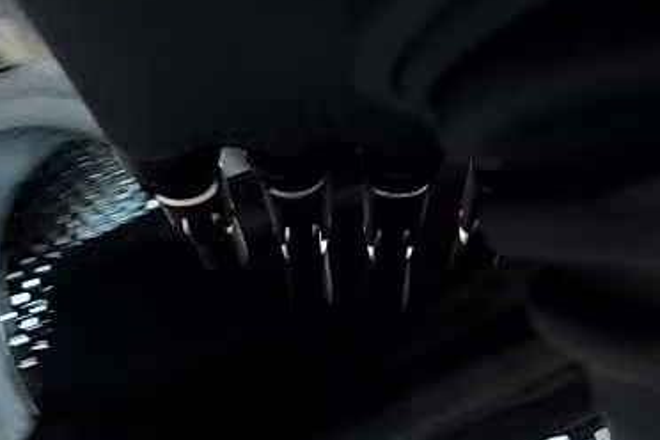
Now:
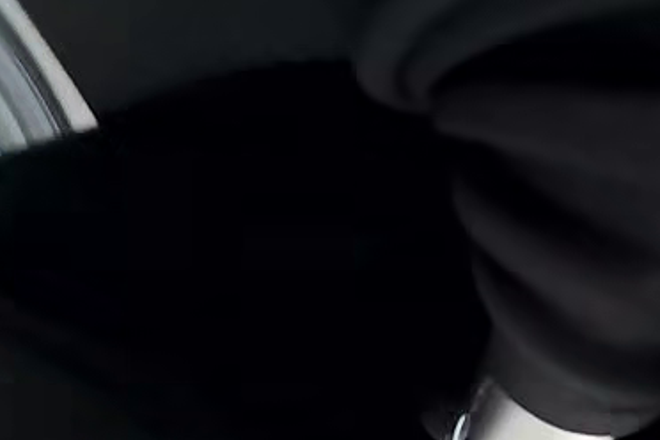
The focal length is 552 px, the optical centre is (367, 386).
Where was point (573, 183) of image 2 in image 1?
on the gripper
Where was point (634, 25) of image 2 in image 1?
on the gripper
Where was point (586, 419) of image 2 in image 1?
on the gripper
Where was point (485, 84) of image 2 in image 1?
on the gripper
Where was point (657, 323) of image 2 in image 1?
on the gripper
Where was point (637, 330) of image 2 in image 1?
on the gripper
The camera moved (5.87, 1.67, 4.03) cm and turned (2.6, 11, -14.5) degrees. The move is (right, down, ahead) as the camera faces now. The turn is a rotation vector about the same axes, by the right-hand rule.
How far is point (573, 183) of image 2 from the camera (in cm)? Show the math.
In image 1: it moves with the camera, so can't triangulate
Depth by eye ≈ 5.3 cm
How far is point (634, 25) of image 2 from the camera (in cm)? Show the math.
In image 1: it moves with the camera, so can't triangulate
Depth by eye ≈ 4.1 cm
